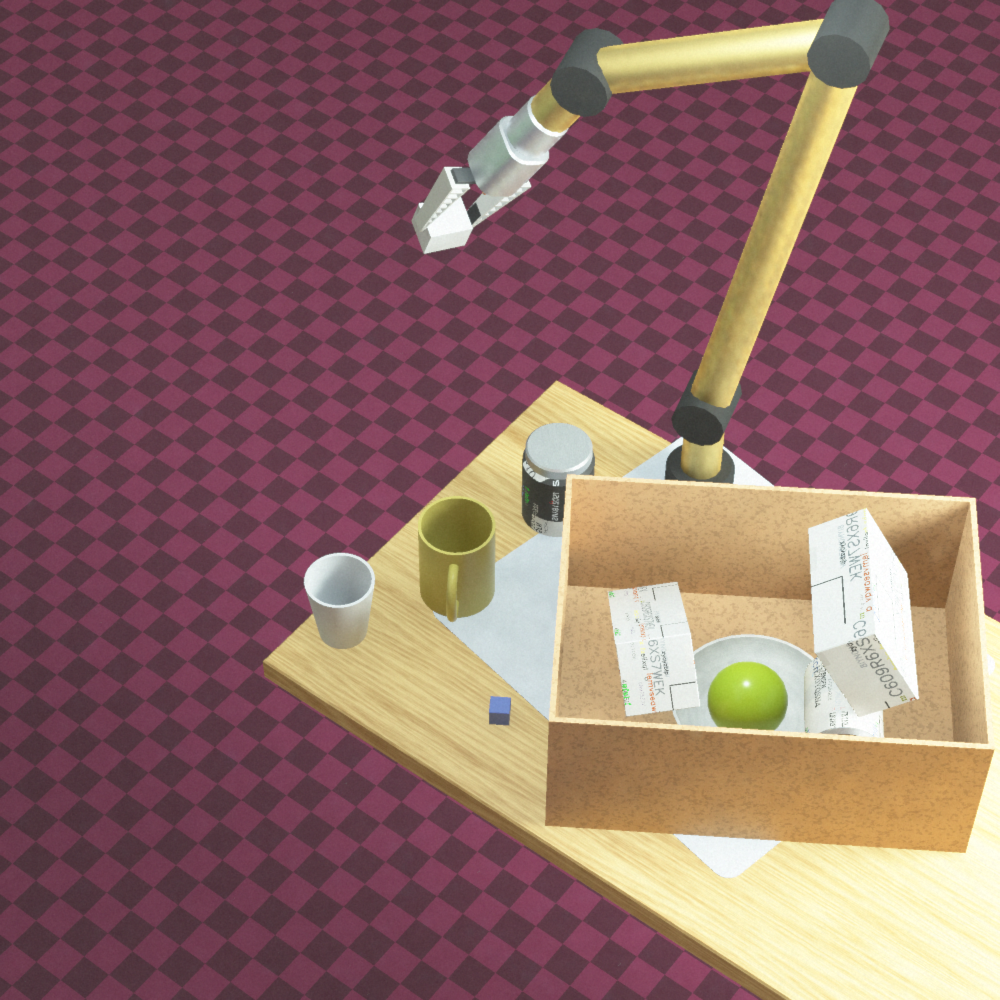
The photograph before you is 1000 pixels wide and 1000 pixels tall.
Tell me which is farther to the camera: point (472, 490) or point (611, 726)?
point (472, 490)

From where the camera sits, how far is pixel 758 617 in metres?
2.43

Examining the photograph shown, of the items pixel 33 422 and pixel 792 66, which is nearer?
pixel 792 66

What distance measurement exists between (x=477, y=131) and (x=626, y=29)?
0.39 metres

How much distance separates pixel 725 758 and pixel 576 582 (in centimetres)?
35.1

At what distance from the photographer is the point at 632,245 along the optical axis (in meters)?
3.91

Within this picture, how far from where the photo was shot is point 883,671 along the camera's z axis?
215.4cm

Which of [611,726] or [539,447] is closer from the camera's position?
[611,726]

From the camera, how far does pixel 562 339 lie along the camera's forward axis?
12.364ft

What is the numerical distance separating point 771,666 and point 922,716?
15.6 cm

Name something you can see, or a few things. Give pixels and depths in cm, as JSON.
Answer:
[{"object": "box", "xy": [862, 614], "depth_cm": 214.6}, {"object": "block", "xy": [445, 229], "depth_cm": 238.9}]

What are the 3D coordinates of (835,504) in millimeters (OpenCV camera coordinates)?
(330, 4, 2328)

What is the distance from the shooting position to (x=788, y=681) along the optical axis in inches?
92.88

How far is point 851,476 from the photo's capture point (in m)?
3.58

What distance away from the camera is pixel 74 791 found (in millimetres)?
3196

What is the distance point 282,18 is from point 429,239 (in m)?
2.04

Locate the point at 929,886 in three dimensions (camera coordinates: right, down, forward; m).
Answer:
(0.403, 0.363, 2.221)

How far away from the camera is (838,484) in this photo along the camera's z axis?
11.707ft
